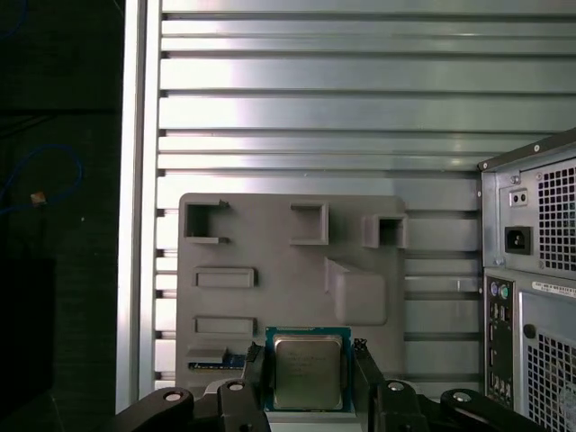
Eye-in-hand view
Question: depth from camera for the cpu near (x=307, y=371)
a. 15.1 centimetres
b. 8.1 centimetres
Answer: a.

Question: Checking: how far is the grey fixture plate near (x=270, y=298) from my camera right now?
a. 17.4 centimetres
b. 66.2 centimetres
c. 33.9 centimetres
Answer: c.

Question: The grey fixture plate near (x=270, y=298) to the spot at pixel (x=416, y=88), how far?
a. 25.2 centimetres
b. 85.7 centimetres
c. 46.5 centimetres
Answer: a.

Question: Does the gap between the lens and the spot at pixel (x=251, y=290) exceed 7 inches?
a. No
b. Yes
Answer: b.

